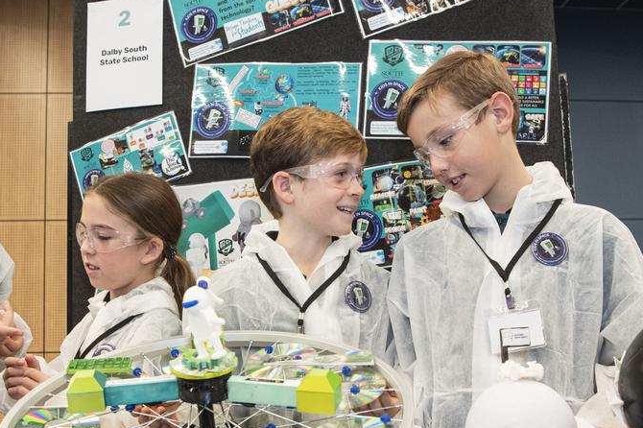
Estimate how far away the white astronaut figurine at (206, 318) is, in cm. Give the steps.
Endpoints: (201, 277), (204, 359)
True size: about 12.4 cm
Size in pixels = sqrt((204 - 201)^2 + (359 - 277)^2) = 82 px
Focal length: about 760 px
Distance from the camera = focal length * true size / size in pixels = 760 * 12.4 / 82 = 114.9 cm
